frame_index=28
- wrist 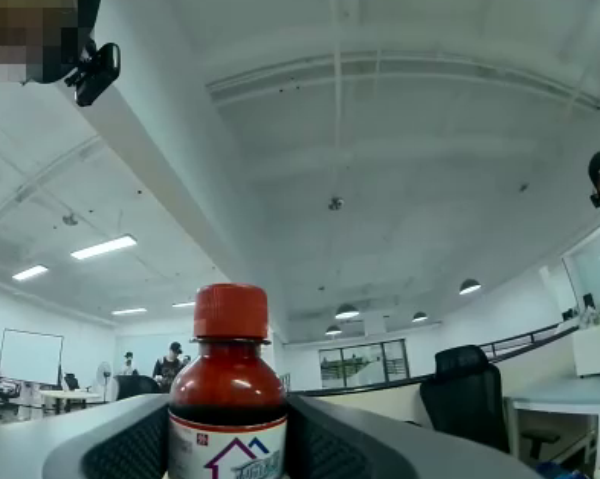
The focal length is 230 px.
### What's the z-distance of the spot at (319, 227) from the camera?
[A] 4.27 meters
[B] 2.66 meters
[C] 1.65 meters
A

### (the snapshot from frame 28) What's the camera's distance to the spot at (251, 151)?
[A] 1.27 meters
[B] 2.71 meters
B

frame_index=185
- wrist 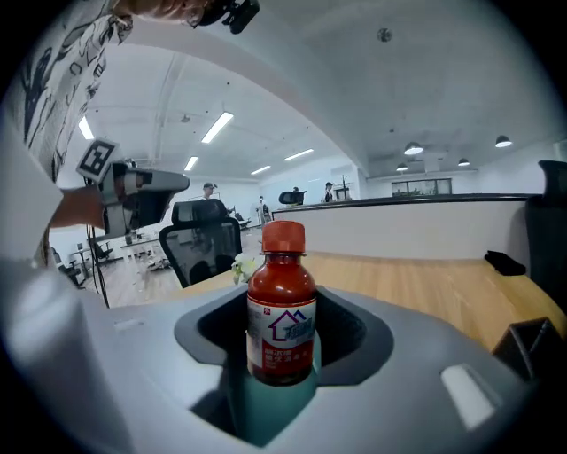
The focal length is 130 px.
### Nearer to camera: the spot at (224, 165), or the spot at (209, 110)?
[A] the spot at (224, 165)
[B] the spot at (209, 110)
B

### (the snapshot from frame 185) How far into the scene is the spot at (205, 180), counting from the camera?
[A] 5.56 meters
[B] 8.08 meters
A

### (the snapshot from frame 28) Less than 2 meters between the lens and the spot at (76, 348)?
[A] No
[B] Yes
A

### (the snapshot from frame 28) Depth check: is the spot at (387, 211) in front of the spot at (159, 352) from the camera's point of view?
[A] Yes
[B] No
A

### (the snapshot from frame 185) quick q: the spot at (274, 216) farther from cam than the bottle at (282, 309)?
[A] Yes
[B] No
A

